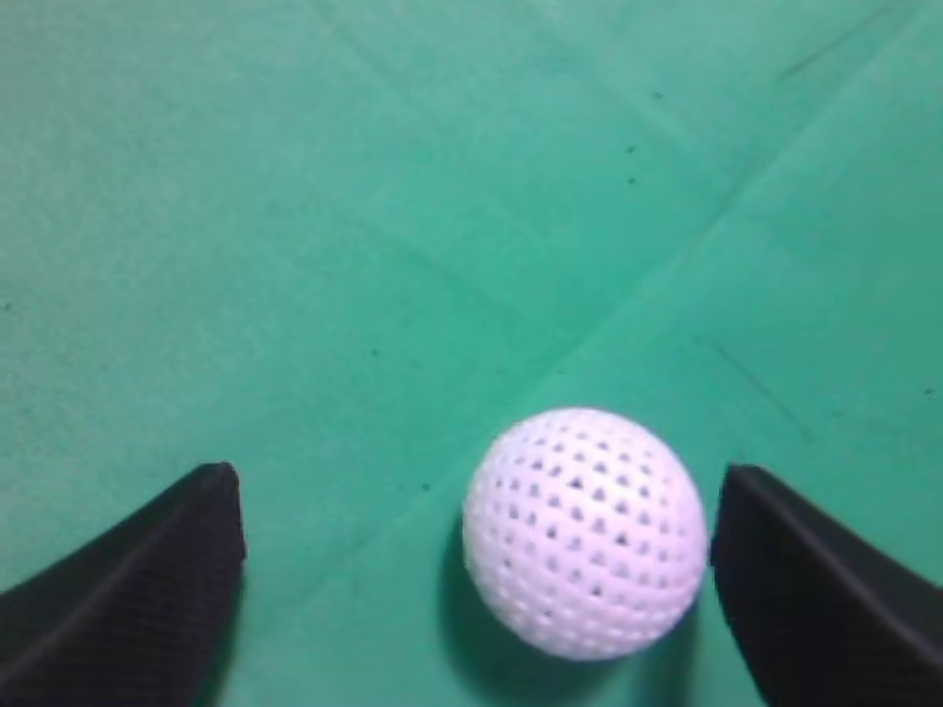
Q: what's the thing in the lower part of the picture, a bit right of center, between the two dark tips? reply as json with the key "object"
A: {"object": "ball"}
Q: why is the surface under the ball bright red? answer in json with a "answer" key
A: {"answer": "it isn't red, the surface is green"}
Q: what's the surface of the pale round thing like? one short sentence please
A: it's covered in rows of small dimples or holes.
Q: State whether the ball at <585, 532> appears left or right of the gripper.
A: Right
